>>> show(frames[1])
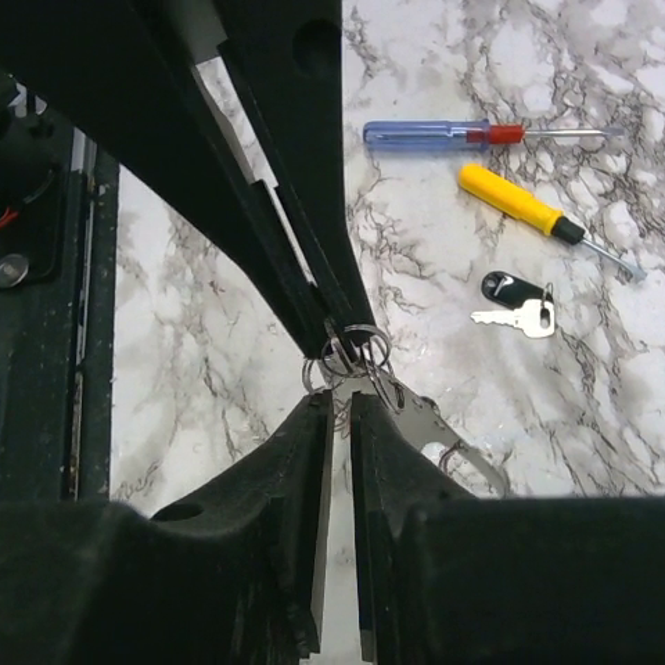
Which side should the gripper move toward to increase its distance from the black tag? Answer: left
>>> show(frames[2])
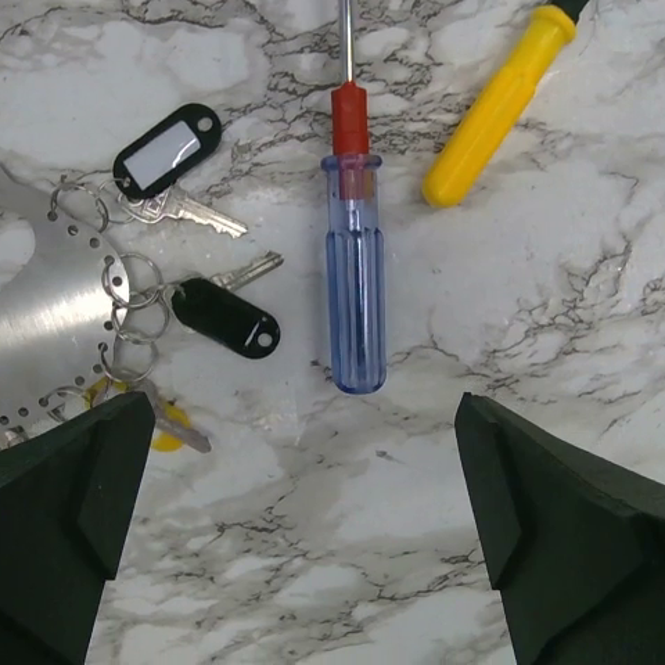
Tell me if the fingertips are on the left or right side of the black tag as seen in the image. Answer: right
